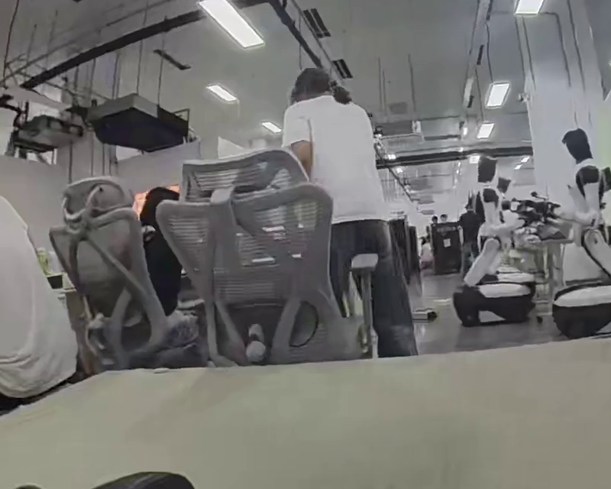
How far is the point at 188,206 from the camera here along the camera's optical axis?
3.749 ft

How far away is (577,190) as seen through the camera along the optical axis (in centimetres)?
259.1

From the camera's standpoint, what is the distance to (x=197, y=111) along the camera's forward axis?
7.354m

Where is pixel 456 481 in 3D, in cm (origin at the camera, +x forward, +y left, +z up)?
(42.3, -15.7, -27.1)

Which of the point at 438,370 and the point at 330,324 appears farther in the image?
the point at 330,324

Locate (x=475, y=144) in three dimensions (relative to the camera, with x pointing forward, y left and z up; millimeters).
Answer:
(6644, -2709, 1701)

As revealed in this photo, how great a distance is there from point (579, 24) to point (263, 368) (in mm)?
6169

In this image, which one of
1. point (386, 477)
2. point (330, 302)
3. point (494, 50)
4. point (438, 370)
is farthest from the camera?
point (494, 50)

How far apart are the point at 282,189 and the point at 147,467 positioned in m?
0.715

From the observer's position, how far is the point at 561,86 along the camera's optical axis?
4985 millimetres

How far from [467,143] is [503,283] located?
12.550 feet

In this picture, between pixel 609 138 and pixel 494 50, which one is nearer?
pixel 609 138

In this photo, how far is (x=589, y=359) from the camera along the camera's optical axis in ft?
2.457

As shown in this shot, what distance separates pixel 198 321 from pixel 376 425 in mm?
1362

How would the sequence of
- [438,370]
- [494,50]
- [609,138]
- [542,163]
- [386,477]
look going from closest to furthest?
[386,477], [438,370], [609,138], [542,163], [494,50]

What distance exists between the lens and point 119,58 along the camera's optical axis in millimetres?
6601

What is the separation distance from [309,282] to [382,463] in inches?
28.82

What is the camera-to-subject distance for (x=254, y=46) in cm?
497.3

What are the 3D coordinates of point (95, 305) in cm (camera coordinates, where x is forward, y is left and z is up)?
(169.2, 87.4, -22.5)

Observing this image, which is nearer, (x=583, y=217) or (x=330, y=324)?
(x=330, y=324)

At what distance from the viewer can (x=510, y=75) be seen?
611.7 cm

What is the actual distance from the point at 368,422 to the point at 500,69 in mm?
6980

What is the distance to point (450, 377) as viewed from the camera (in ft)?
2.720
